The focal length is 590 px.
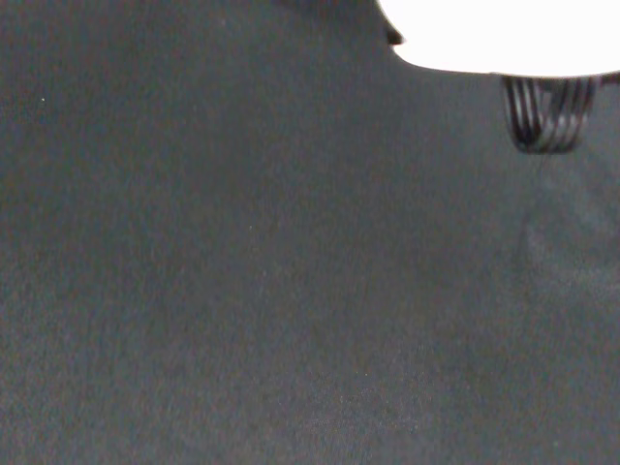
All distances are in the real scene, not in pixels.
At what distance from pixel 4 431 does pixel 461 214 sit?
192 mm

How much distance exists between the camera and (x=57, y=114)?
0.767ft

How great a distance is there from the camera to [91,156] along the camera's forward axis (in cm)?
23.3

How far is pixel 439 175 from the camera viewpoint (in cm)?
23.4

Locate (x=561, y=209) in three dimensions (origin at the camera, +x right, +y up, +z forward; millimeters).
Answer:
(97, 9, 234)

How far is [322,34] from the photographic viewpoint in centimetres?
23.8

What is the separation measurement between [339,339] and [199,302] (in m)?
0.056

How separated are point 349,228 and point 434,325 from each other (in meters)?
0.050

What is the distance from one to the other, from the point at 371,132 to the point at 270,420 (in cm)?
11.9

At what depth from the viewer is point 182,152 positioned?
0.766 ft

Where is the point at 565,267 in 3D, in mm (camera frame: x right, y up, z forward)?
(98, -13, 232)

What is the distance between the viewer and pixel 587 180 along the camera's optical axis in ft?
0.770

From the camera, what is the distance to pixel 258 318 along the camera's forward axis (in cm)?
22.8

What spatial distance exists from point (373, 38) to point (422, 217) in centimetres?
7.5

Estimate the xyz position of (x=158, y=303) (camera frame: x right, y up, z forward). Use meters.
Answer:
(-0.059, -0.027, 0.228)

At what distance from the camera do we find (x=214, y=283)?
22.9 centimetres

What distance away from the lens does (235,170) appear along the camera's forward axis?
233 mm

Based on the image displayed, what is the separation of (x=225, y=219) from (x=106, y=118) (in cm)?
6.1
